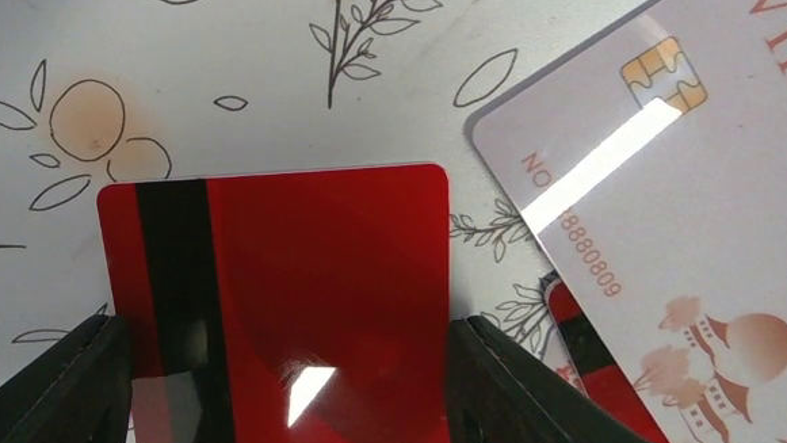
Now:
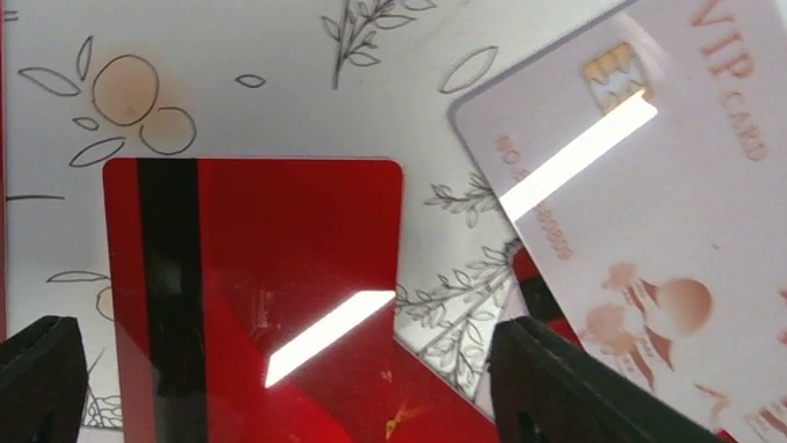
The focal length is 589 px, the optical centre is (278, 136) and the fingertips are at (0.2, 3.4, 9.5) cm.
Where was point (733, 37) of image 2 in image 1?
out of view
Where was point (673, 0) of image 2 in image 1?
out of view
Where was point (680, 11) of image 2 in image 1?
out of view
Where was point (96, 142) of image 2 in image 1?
[59, 182]
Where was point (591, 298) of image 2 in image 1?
[647, 340]
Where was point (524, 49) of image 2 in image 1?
[550, 50]
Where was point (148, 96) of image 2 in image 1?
[114, 126]
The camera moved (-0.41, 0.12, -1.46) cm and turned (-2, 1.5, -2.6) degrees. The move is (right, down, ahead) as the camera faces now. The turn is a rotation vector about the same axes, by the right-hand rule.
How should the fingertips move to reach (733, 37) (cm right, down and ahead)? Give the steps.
Match in image 1: out of view, so can't triangulate
Depth ≈ 9.7 cm
Right of the camera = (x - centre x) × depth / focal length = (733 - 278) × 9.7 / 589 = 7.5 cm
Down from the camera = (y - centre y) × depth / focal length = (37 - 136) × 9.7 / 589 = -1.6 cm
Offset = (right, down, depth) - fingertips = (7.5, -1.6, 9.7) - (0.2, 3.4, 9.5) = (7.3, -5.0, 0.2) cm
Would the fingertips close on that exact spot? no
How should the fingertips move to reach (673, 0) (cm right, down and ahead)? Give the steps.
Match in image 1: out of view, so can't triangulate
Depth ≈ 9.6 cm
Right of the camera = (x - centre x) × depth / focal length = (673 - 278) × 9.6 / 589 = 6.4 cm
Down from the camera = (y - centre y) × depth / focal length = (0 - 136) × 9.6 / 589 = -2.2 cm
Offset = (right, down, depth) - fingertips = (6.4, -2.2, 9.6) - (0.2, 3.4, 9.5) = (6.2, -5.6, 0.1) cm
Would the fingertips close on that exact spot? no
